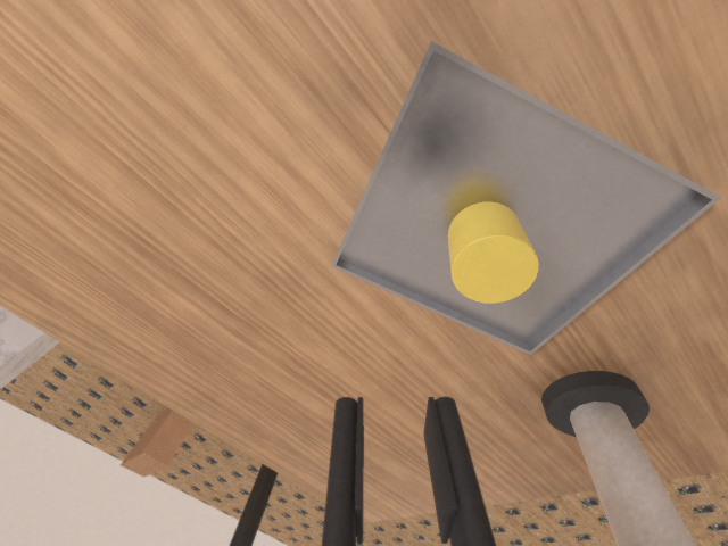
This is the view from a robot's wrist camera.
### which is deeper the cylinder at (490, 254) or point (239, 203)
point (239, 203)

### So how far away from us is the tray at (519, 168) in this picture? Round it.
22 cm

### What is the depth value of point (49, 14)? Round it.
22 cm

